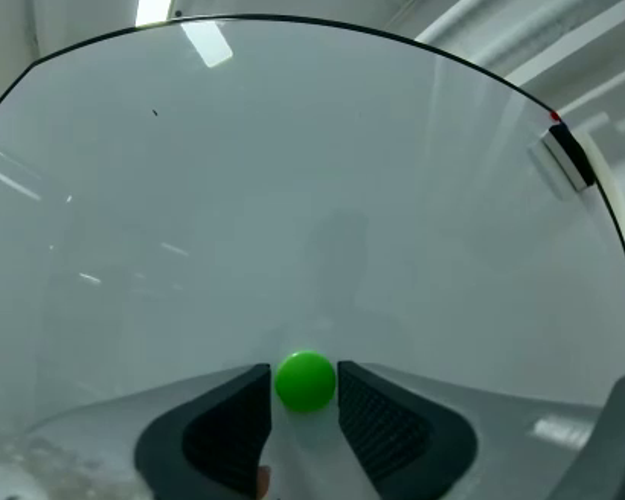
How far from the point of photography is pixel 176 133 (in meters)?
0.15

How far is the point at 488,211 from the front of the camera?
18.0 cm

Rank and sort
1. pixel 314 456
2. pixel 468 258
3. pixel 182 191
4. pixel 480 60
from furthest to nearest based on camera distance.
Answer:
pixel 480 60 → pixel 468 258 → pixel 182 191 → pixel 314 456

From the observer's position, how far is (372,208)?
15.6 cm

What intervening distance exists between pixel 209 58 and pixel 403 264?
28.7 cm

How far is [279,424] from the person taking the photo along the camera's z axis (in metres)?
0.11

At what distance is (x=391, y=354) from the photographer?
123 mm

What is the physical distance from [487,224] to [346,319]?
151 mm

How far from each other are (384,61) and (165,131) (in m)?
0.28

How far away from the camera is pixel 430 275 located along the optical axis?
146mm

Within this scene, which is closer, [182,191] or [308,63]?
[182,191]

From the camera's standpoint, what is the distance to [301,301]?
0.411 feet

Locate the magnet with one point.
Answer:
[304,378]

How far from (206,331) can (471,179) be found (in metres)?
0.25

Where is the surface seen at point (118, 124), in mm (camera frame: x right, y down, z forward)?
(-169, -111, 147)

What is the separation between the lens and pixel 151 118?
0.504ft

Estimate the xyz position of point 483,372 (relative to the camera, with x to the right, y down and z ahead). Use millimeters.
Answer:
(118, 84, 128)

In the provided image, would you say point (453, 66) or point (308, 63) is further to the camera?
point (453, 66)
